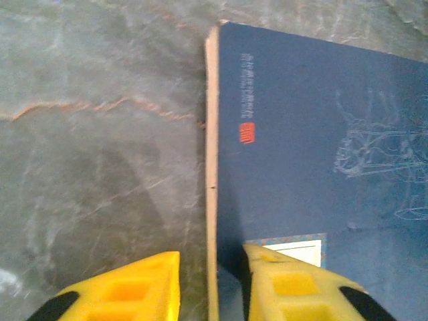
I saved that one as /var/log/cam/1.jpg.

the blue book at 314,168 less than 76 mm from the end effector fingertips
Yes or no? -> yes
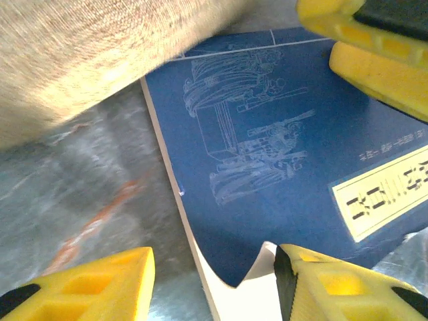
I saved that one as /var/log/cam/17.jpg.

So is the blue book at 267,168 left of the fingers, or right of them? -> right
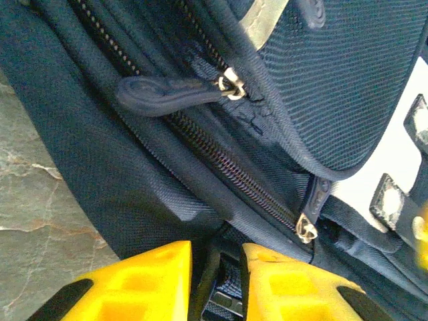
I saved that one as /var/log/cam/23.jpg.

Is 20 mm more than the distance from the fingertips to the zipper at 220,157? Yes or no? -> no
